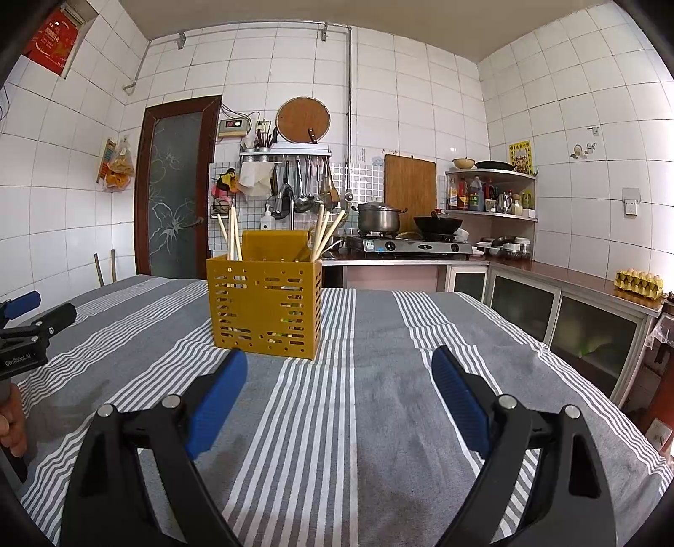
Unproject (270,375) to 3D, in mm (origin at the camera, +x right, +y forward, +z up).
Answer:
(-78, 281, -116)

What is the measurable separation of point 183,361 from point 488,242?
2.156 meters

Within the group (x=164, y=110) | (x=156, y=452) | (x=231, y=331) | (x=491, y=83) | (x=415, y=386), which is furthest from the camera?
(x=491, y=83)

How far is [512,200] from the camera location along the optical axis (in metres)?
1.527

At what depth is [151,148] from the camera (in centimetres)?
137.5

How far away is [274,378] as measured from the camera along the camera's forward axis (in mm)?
276

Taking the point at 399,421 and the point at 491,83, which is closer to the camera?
the point at 399,421

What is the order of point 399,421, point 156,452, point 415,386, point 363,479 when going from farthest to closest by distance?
point 415,386 > point 399,421 > point 363,479 > point 156,452

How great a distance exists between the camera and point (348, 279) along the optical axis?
1.256 m

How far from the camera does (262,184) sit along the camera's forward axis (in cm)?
147.7

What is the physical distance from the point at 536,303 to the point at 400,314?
42.11 inches

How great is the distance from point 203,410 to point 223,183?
1.547 metres

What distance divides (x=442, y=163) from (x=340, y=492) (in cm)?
216.6

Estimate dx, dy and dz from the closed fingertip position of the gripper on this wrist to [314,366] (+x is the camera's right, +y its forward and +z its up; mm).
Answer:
(-29, 178, -74)

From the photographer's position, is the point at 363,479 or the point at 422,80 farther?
the point at 422,80

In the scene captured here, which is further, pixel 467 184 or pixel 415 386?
pixel 467 184

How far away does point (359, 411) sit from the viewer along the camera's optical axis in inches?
8.85

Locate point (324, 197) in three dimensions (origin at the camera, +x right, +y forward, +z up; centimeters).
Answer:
(-8.4, 163.3, 51.5)

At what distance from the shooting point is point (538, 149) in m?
1.350

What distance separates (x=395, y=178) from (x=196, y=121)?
1.520 meters

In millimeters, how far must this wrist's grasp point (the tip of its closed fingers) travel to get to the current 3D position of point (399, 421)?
135

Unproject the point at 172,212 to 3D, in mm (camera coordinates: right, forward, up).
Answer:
(-1168, 1529, 457)

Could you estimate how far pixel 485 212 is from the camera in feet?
5.317

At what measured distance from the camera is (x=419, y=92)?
1.671 metres

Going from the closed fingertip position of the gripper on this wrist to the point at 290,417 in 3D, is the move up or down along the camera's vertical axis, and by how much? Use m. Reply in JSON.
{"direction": "down", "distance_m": 0.094}

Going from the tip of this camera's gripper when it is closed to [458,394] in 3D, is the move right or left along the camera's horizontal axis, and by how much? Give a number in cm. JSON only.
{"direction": "right", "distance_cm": 4.2}

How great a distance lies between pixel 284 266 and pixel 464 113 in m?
2.379
